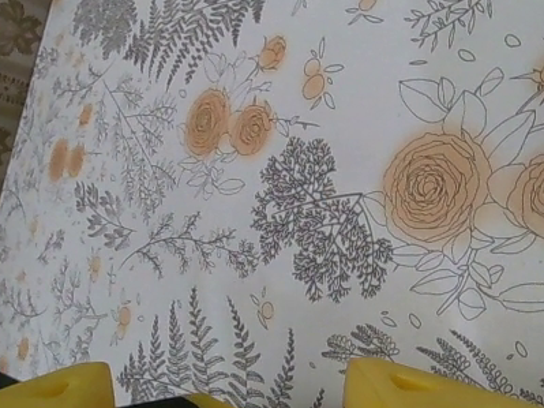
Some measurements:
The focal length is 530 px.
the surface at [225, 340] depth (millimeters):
254
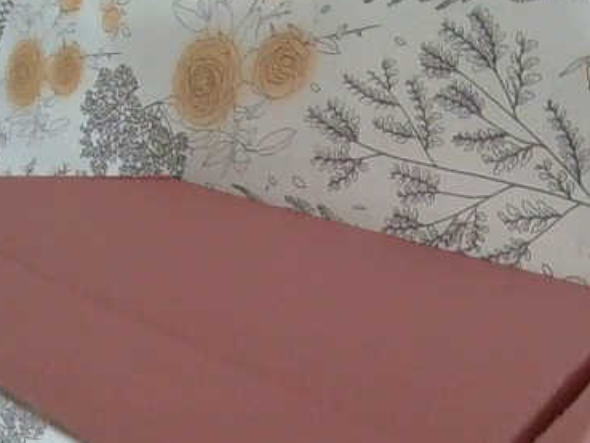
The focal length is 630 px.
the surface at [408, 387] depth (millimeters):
90
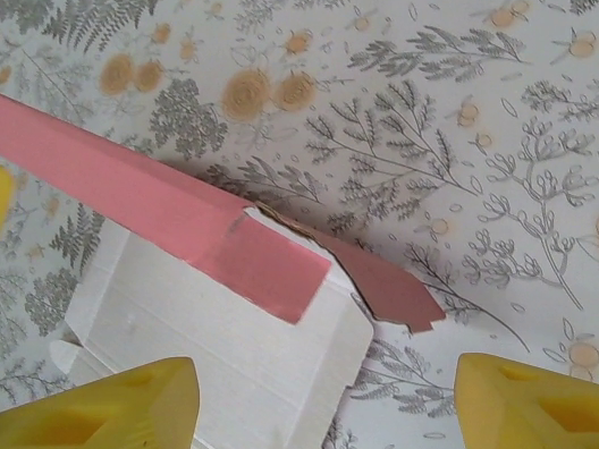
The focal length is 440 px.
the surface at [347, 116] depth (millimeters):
286
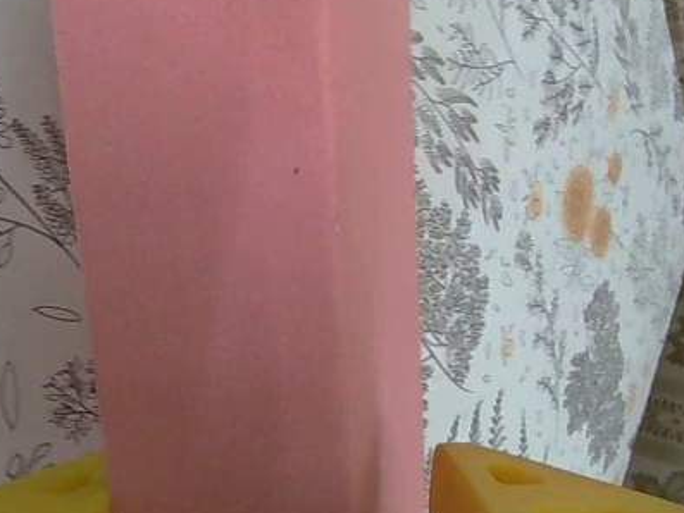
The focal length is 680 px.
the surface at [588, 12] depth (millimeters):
339
